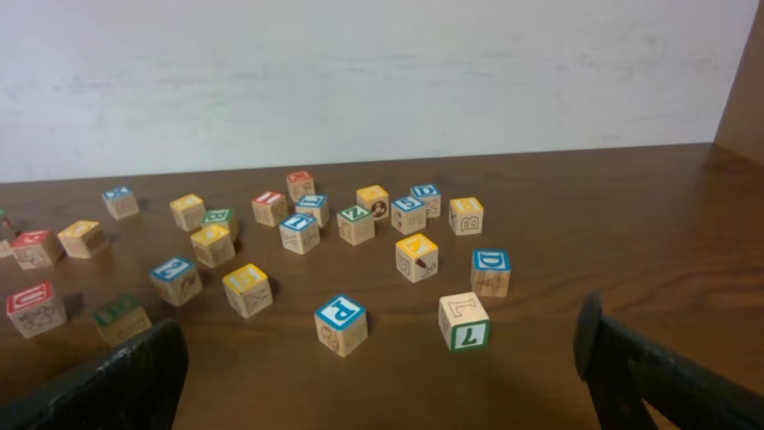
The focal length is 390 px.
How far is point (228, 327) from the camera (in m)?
0.331
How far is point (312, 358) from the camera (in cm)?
30.1
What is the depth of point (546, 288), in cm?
35.7
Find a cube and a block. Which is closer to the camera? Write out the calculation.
Cube: at (36, 309), depth: about 32.7 cm
Block: at (340, 315), depth: about 29.5 cm
Compare the depths: 29.5 < 32.7
Answer: block
